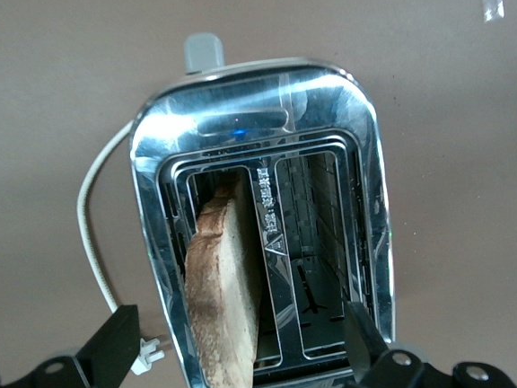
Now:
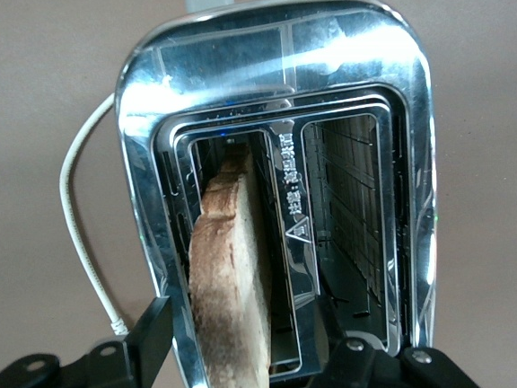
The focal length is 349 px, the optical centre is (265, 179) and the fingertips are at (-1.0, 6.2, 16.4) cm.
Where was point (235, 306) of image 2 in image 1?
[220, 304]
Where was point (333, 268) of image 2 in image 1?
[317, 278]
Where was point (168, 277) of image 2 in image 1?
[170, 284]
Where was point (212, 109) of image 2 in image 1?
[204, 150]
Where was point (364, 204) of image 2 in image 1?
[335, 223]
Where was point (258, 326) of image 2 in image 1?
[243, 325]
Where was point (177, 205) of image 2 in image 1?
[177, 225]
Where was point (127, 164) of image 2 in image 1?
[137, 193]
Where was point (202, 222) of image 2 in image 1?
[196, 239]
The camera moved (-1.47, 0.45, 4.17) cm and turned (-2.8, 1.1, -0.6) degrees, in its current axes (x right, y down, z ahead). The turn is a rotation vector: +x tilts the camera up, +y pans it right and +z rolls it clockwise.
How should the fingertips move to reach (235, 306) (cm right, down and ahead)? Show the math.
Same point in image 1: (220, 304)
Lens distortion: small
Without the rotation = (220, 304) rotated by (2.8, -1.1, 0.6) degrees = (213, 285)
Shift in x = 213 − 235 = -22 px
Pixels from centre = 213 − 265 = -52 px
Depth = (focal length × move right − pixels from centre × move ahead) / shift = (349 × (-1.47) − (-52) × 4.17) / (-22) = (-513.03 − (-216.84)) / (-22) = -296.19 / (-22) = 13.5 cm
Right of the camera = (x − centre x) × depth / focal length = (235 − 265) × 13.5 / 349 = -1.2 cm
Down from the camera = (y − centre y) × depth / focal length = (306 − 179) × 13.5 / 349 = 4.9 cm
Offset = (right, down, depth) − fingertips = (-1.2, 4.9, 13.5) − (-1.0, 6.2, 16.4) = (-0.2, -1.3, -2.9) cm
Would the fingertips close on that exact spot? maybe
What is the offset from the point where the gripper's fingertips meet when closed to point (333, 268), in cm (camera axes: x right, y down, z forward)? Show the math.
Same point in image 1: (317, 278)
Lens distortion: small
Without the rotation = (317, 278) rotated by (2.8, -1.1, 0.6) degrees = (309, 260)
Shift in x = 309 − 333 = -24 px
Pixels from centre = 309 − 265 = 44 px
Depth = (focal length × move right − pixels from centre × move ahead) / shift = (349 × (-1.47) − 44 × 4.17) / (-24) = (-513.03 − 183.48) / (-24) = -696.51 / (-24) = 29.0 cm
Right of the camera = (x − centre x) × depth / focal length = (333 − 265) × 29.0 / 349 = 5.7 cm
Down from the camera = (y − centre y) × depth / focal length = (268 − 179) × 29.0 / 349 = 7.4 cm
Offset = (right, down, depth) − fingertips = (5.7, 7.4, 29.0) − (-1.0, 6.2, 16.4) = (6.7, 1.2, 12.6) cm
Would the fingertips close on that exact spot? no
